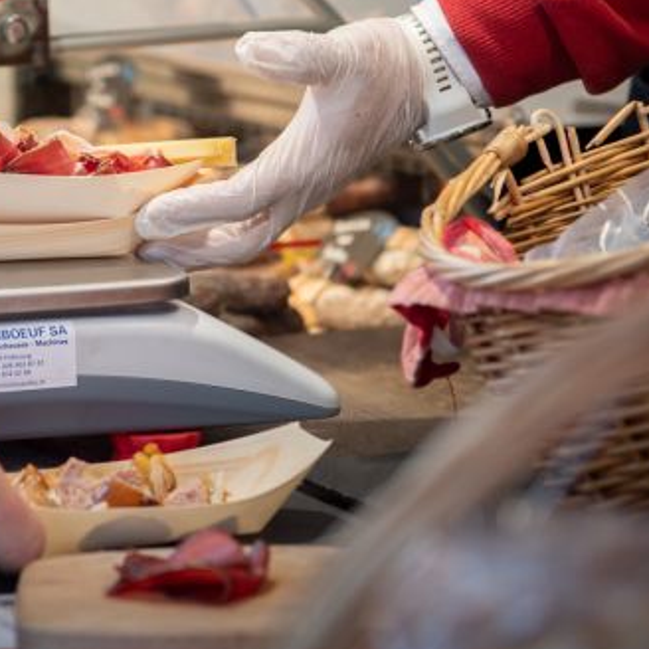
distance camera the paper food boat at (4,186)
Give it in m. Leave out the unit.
1.30
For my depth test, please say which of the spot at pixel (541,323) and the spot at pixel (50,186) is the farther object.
spot at pixel (50,186)
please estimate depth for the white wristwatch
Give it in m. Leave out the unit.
1.41
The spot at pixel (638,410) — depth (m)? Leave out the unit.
1.03
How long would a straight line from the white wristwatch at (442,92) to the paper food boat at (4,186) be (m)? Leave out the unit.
0.26
